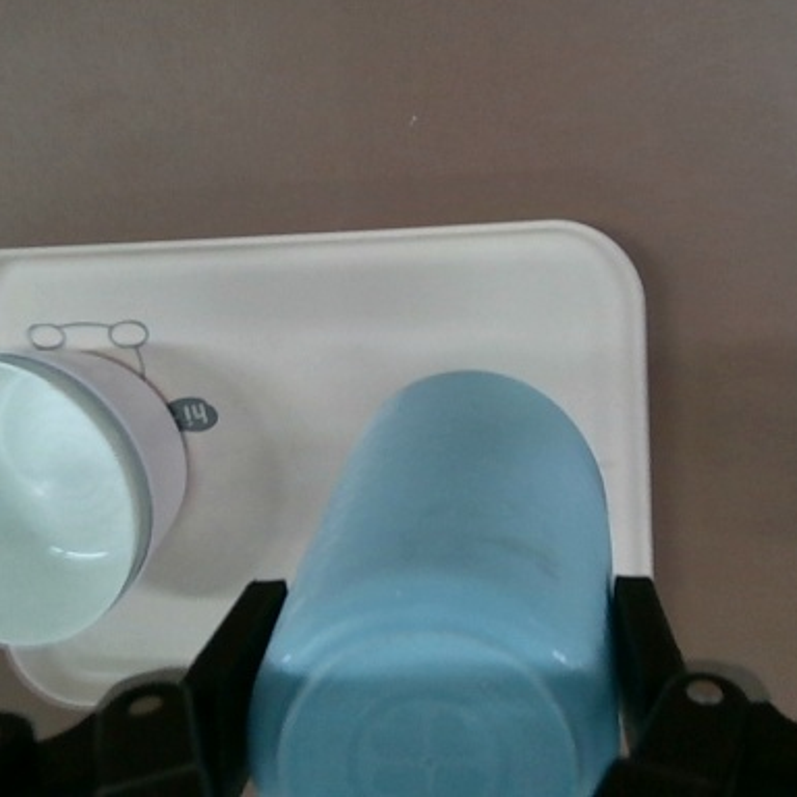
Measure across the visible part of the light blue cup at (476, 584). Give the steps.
Physical size ≈ 5.4 cm
Edge pixels: (293, 584), (609, 584)
Apparent size = 609 - 293 = 316 px
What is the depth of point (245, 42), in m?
0.32
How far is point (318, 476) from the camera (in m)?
0.35
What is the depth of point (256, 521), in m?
0.36
